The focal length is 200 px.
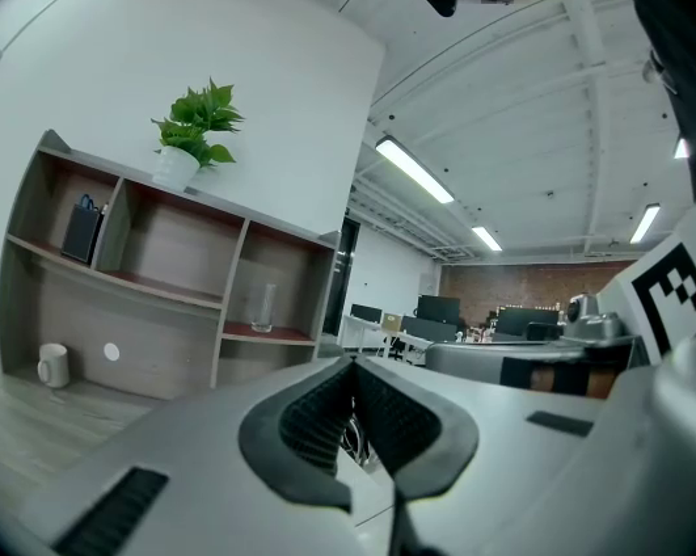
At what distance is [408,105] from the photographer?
1373mm

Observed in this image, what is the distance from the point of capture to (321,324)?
55.1 cm

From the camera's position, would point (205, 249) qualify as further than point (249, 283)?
No

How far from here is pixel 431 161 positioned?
2.069m

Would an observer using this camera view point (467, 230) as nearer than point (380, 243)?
Yes

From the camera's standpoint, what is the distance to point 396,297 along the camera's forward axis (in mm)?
4782

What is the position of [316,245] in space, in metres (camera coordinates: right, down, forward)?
(-0.090, -0.091, 0.555)

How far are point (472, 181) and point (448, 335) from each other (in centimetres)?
204.7

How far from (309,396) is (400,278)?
492.7 cm

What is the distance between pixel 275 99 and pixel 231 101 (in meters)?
0.162

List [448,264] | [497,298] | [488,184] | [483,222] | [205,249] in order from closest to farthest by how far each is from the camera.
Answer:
[205,249] < [488,184] < [483,222] < [497,298] < [448,264]

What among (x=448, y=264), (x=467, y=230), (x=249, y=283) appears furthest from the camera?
(x=448, y=264)

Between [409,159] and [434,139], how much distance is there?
0.531 m

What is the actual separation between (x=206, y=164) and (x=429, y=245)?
5129 millimetres

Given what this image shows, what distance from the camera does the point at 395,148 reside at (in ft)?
4.857

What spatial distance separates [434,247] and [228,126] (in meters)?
5.227

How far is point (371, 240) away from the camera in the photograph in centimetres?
431.0

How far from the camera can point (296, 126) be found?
581mm

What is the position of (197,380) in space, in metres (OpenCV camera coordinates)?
(-0.432, 0.303, 0.463)

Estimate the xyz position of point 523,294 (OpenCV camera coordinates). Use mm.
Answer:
(4211, 479, 3802)

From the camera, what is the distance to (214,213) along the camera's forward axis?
16.16 inches

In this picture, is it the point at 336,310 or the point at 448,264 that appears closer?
the point at 336,310

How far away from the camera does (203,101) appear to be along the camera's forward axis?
0.894 feet
